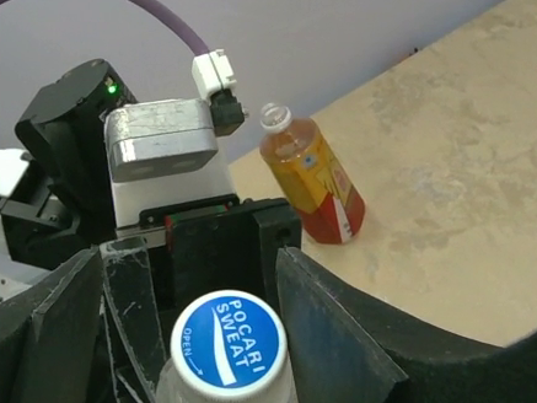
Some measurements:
<question>check: width of the blue cap < 4 centimetres? Yes or no?</question>
<answer>Yes.</answer>
<question>Planning a pinch grasp: is the small orange bottle narrower than the 10 centimetres finger gap? Yes or no?</question>
<answer>Yes.</answer>
<question>How far off is the blue cap from whoever took this picture (cm)? Leave out the unit.</question>
<answer>13.4</answer>
